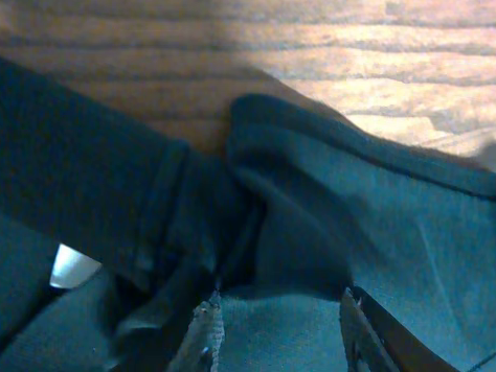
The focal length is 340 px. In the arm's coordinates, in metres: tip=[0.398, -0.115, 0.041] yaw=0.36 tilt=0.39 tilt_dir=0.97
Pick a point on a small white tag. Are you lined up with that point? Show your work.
Small white tag: at (75, 266)
Going straight down, the gripper lands at: (250, 253)
Error right in the picture: about -0.061 m
Error up in the picture: about -0.002 m
Picture right, in the arm's axes = (cos(yaw), sin(yaw)) = (cos(0.36), sin(0.36)) = (0.936, 0.352)
Picture up, in the arm's axes = (-sin(yaw), cos(yaw)) = (-0.352, 0.936)
Move = error right * picture right + error up * picture up = -0.061 * (0.936, 0.352) + (-0.002) * (-0.352, 0.936) = (-0.056, -0.023) m
Goal = tip + move = (0.398, -0.115) + (-0.056, -0.023) = (0.342, -0.138) m
Distance to move = sqrt((-0.056)^2 + (-0.023)^2) = 0.061 m
Lined up (within 0.02 m)? 0.061 >= 0.02, so no
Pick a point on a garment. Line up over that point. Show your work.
Garment: at (327, 211)
Going straight down, the gripper lands at: (250, 253)
Error right in the picture: about 0.032 m
Error up in the picture: about 0.012 m
Picture right, in the arm's axes = (cos(yaw), sin(yaw)) = (cos(0.36), sin(0.36)) = (0.936, 0.352)
Picture up, in the arm's axes = (-sin(yaw), cos(yaw)) = (-0.352, 0.936)
Move = error right * picture right + error up * picture up = 0.032 * (0.936, 0.352) + 0.012 * (-0.352, 0.936) = (0.026, 0.022) m
Goal = tip + move = (0.398, -0.115) + (0.026, 0.022) = (0.424, -0.093) m
Distance to move = sqrt(0.026^2 + 0.022^2) = 0.034 m
Lined up before moving (within 0.02 m)? 0.034 >= 0.02, so no
